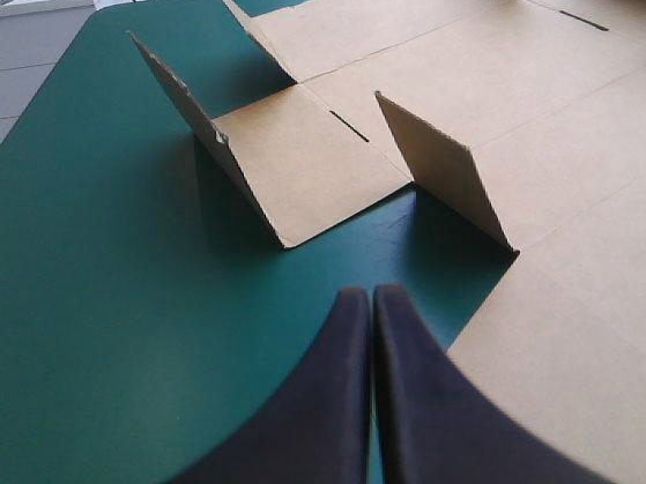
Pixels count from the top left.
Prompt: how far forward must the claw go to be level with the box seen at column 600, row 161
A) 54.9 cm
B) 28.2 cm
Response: B)

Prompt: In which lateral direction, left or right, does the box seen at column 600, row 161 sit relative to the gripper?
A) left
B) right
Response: B)

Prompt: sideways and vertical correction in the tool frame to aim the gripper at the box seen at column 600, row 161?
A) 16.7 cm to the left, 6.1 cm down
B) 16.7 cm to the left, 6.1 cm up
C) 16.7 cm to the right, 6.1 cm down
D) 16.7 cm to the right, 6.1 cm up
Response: C)

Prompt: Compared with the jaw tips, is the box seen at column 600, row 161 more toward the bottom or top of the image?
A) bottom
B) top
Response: B)

